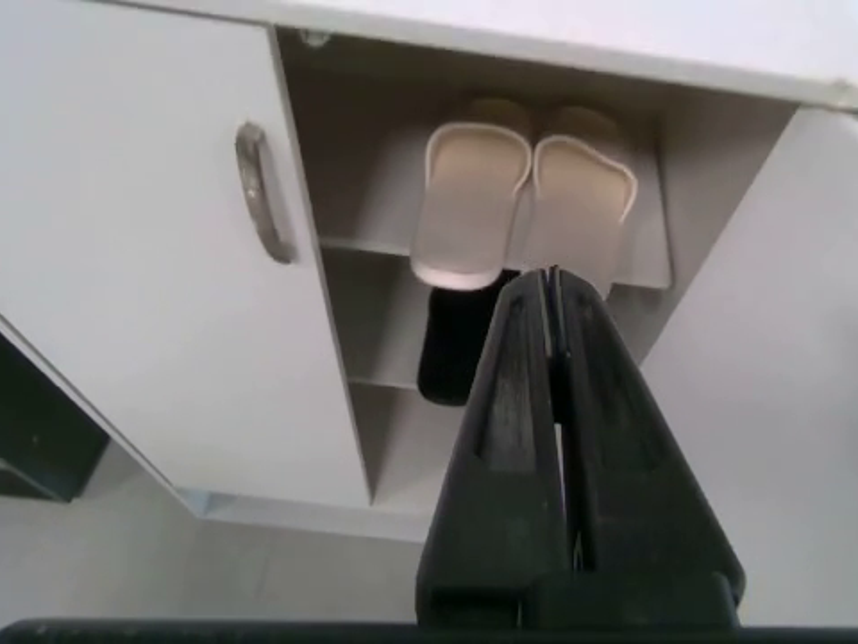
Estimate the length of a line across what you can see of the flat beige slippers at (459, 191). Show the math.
True size: about 8.6 cm
Edge pixels: (426, 187), (516, 200)
Size in the image = sqrt((516 - 426)^2 + (200 - 187)^2) = 91 px
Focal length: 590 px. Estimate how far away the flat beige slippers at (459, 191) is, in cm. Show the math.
Distance from the camera = focal length * true size / size in the image = 590 * 8.6 / 91 = 55.8 cm
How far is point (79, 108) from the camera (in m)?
0.364
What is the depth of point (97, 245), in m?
0.453
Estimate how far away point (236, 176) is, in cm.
40.1
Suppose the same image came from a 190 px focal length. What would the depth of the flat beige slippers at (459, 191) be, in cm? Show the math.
Distance from the camera = focal length * true size / size in the image = 190 * 8.6 / 91 = 18.0 cm
